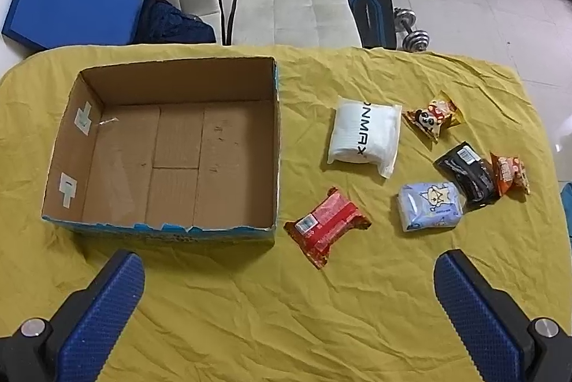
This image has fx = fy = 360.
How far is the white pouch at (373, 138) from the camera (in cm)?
57.5
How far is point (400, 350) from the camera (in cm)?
43.1
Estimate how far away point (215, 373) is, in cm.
41.3
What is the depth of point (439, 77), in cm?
65.4
